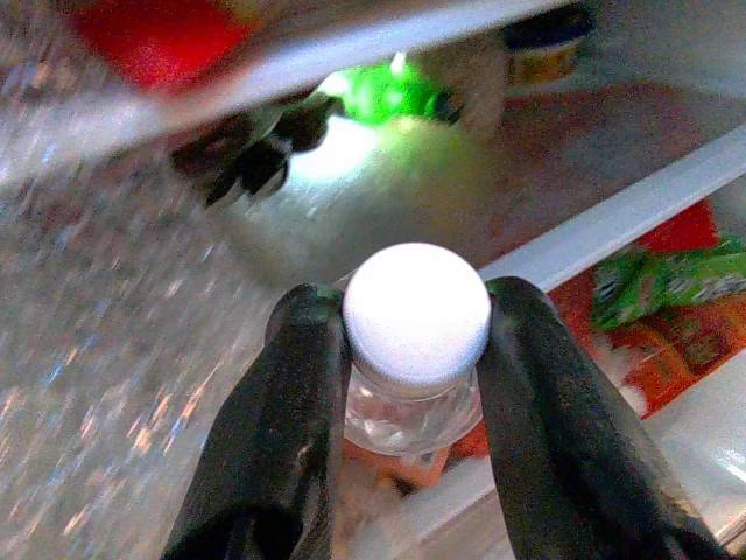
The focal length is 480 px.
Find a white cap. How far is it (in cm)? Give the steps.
Location: (415, 315)
Edge pixels: (416, 243), (416, 397)
Span in the image = 397 − 243 = 154 px
Actual span ≈ 3.0 cm
Depth = focal length × actual span / span in the image = 480 × 3.0 / 154 = 9.4 cm
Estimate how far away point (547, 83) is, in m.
0.50
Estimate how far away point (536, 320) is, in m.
0.08
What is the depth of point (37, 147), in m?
0.10
